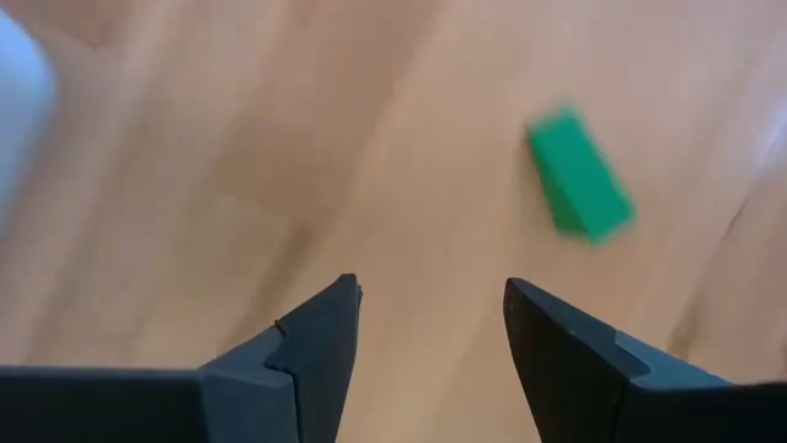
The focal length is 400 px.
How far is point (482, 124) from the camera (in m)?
0.188
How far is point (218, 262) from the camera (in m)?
0.160
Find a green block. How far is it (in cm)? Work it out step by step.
Position in the image: (579, 188)
Endpoints: (536, 121), (609, 237)
Size in pixels = sqrt((609 - 536)^2 + (237 - 121)^2) = 137 px
Real size ≈ 6.6 cm
Depth = focal length * real size / size in pixels = 400 * 6.6 / 137 = 19.3 cm
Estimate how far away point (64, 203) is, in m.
0.140
